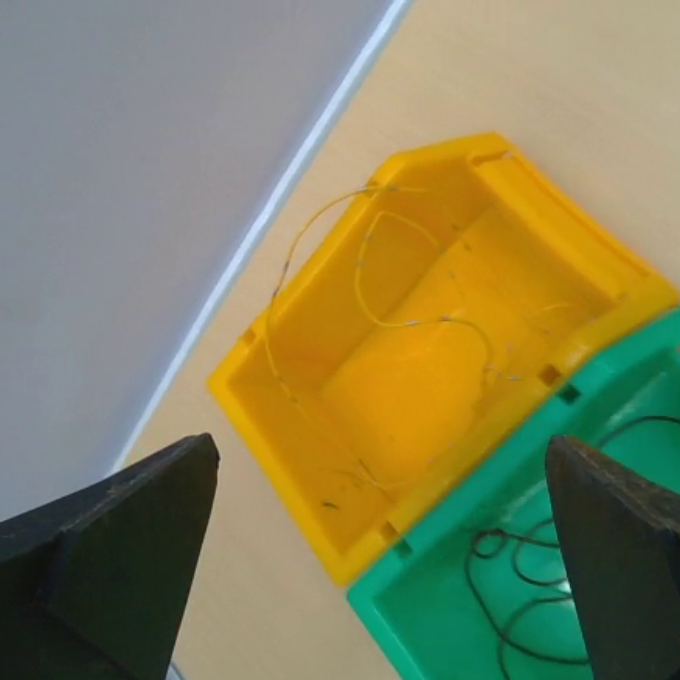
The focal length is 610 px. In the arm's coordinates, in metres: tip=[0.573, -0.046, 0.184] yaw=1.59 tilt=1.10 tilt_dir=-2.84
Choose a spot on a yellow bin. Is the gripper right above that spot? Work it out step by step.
Yellow bin: at (284, 466)
Spot straight below the gripper: (497, 453)
Gap right in the image ≈ -0.099 m
Gap up in the image ≈ -0.004 m
Image right, in the arm's axes = (cos(yaw), sin(yaw)) = (cos(1.59), sin(1.59)) = (-0.019, 1.000)
Image up, in the arm's axes = (-sin(yaw), cos(yaw)) = (-1.000, -0.019)
Move = gap right · image right + gap up · image up = -0.099 · (-0.019, 1.000) + (-0.004) · (-1.000, -0.019) = (0.006, -0.099) m
New position = tip + move = (0.573, -0.046) + (0.006, -0.099) = (0.579, -0.145) m
Distance to move = √(0.006² + (-0.099)²) = 0.099 m
Lined up (within 0.02 m)? 0.099 ≥ 0.02, so no
